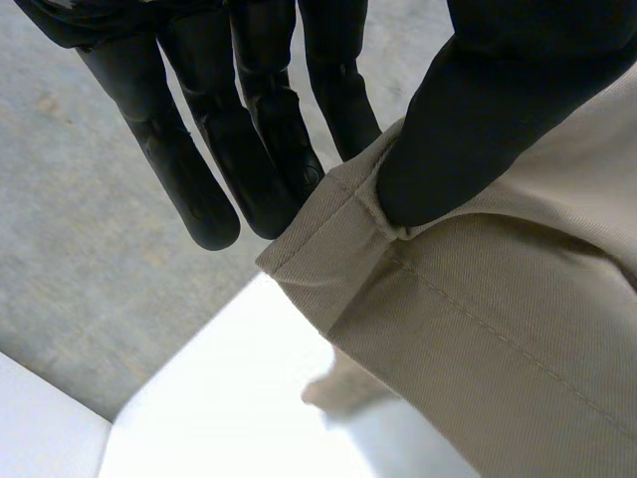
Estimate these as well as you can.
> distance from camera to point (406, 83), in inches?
Around 29.0 in
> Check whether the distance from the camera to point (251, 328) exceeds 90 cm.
No
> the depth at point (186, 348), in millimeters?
Around 668 mm
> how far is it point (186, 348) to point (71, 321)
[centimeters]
Around 18.6 cm
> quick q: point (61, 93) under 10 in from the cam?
No
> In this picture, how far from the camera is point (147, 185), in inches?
Around 24.6 in
